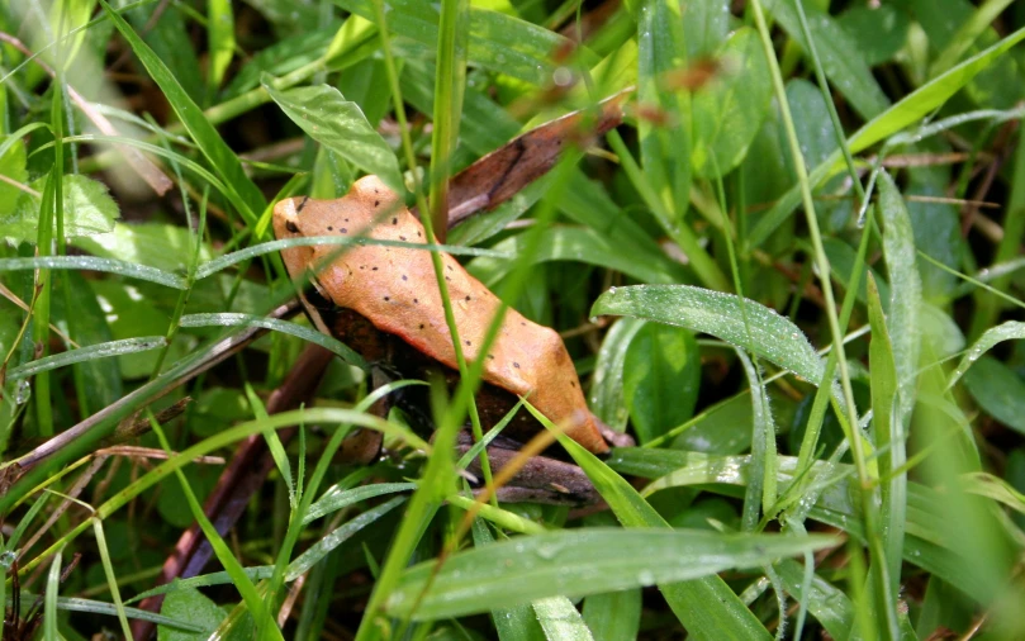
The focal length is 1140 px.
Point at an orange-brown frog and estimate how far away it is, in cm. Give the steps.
Position in the image: (418, 326)
Edges: (286, 199), (603, 452)
Size in pixels = sqrt((603 - 286)^2 + (452 - 199)^2) = 406 px
True size: about 6.3 cm
Distance from the camera = focal length * true size / size in pixels = 1140 * 6.3 / 406 = 17.7 cm
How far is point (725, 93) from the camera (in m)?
0.193
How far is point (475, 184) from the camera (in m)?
0.191
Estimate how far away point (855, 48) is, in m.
0.215
